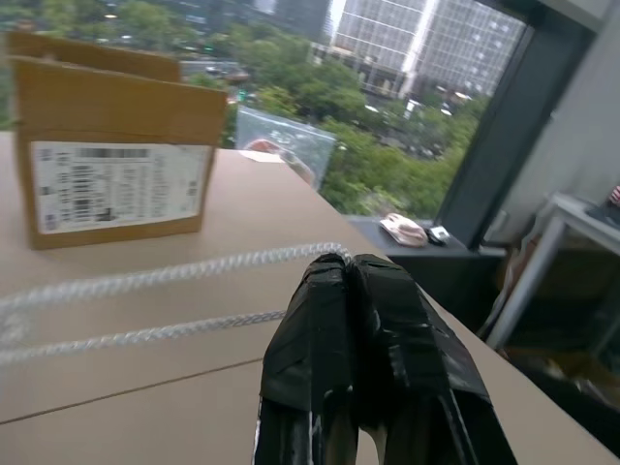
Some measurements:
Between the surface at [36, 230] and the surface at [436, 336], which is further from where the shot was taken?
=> the surface at [36, 230]
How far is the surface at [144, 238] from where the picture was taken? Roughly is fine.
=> 313 mm
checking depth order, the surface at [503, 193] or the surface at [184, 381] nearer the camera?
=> the surface at [184, 381]
